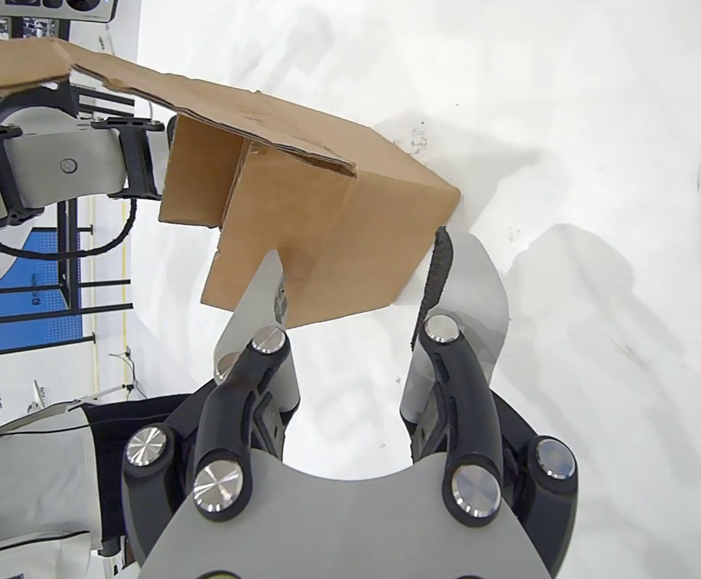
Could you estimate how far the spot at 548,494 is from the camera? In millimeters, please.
Roughly 65 mm.
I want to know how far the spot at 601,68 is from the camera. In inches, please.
Roughly 4.8 in.
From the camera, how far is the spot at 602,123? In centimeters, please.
Roughly 12.6 cm.
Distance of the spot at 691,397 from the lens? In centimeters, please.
Roughly 11.8 cm.
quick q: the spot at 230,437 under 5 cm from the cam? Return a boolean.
False
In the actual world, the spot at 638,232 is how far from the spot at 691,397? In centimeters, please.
Roughly 6.2 cm.
